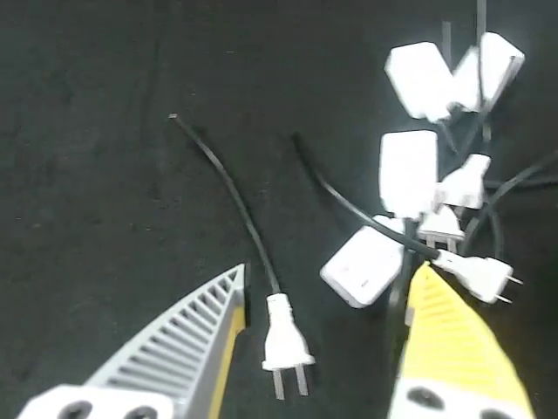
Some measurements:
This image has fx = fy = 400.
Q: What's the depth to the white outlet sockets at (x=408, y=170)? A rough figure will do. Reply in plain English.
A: It's roughly 234 millimeters from the lens.
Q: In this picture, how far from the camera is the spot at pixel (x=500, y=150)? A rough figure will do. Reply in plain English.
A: Around 265 millimeters.
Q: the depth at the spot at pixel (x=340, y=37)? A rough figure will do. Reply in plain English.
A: It's roughly 290 millimeters from the lens.
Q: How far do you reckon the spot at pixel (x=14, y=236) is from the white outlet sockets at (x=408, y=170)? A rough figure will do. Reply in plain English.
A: Roughly 234 millimeters in a straight line.
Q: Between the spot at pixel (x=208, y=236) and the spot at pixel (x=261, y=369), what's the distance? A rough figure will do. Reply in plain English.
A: The distance is about 81 millimeters.
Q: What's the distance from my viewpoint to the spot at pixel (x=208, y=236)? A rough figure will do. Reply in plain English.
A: I'd say 238 millimeters.
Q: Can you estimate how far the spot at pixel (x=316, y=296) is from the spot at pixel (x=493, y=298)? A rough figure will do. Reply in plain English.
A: Estimated: 95 millimeters.
